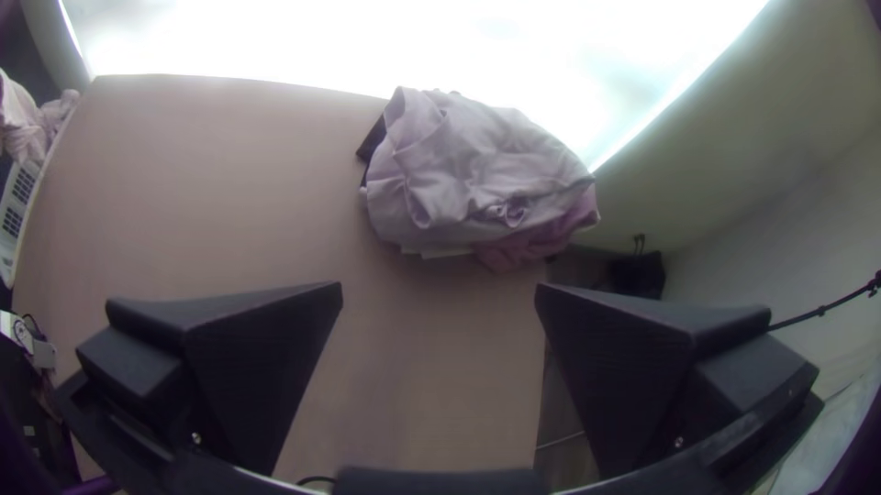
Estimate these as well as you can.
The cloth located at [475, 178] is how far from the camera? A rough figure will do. 15 in
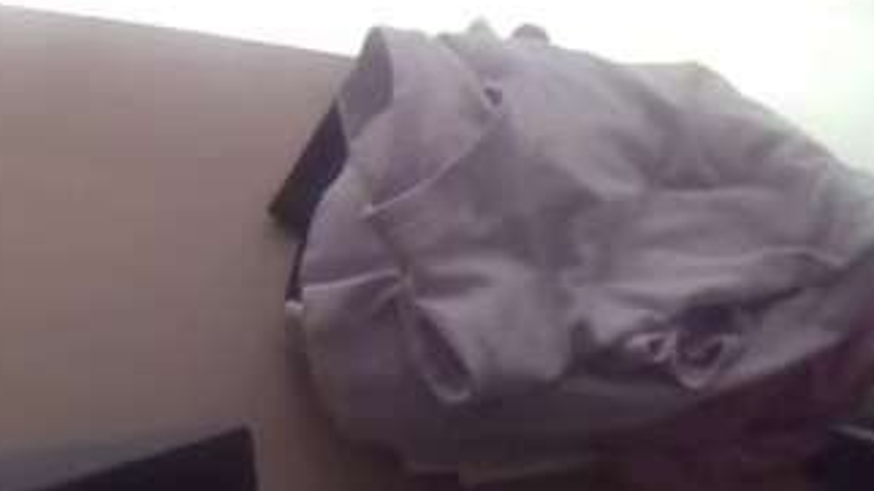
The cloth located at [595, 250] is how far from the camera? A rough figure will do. 18 in
